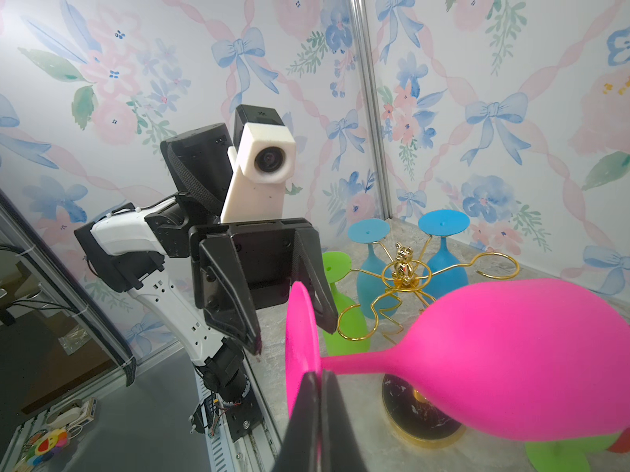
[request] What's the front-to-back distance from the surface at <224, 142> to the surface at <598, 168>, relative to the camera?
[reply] 267 mm.
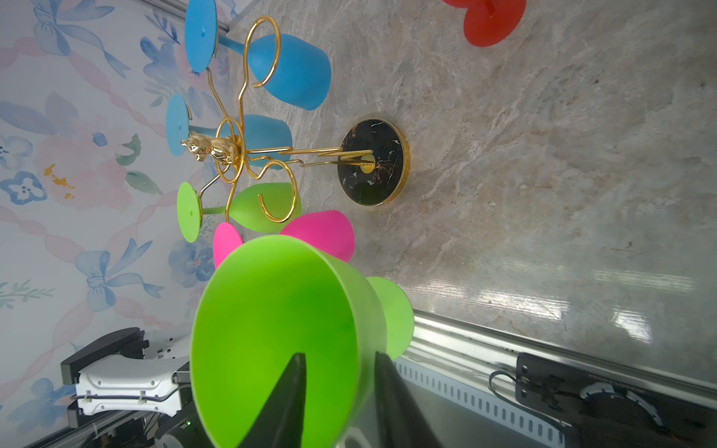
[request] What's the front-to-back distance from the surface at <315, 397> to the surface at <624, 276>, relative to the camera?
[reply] 164 mm.
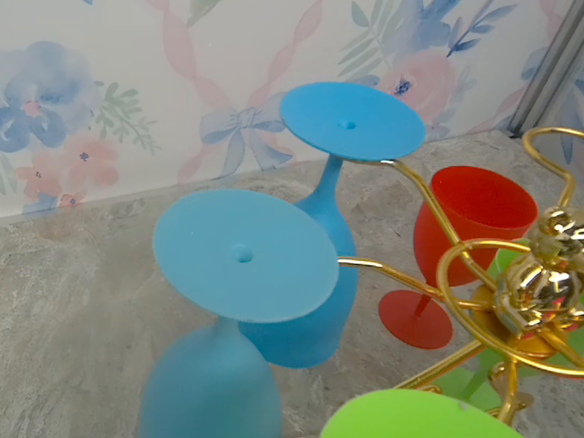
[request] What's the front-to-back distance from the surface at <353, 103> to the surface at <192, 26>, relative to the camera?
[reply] 295 mm.
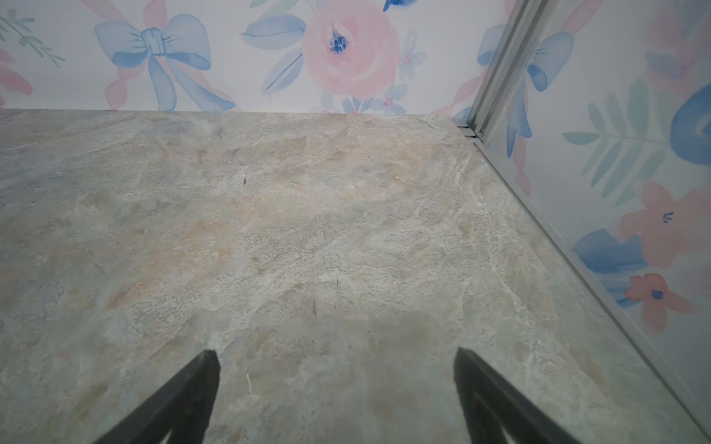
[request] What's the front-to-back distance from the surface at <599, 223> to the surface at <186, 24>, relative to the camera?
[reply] 72 mm.
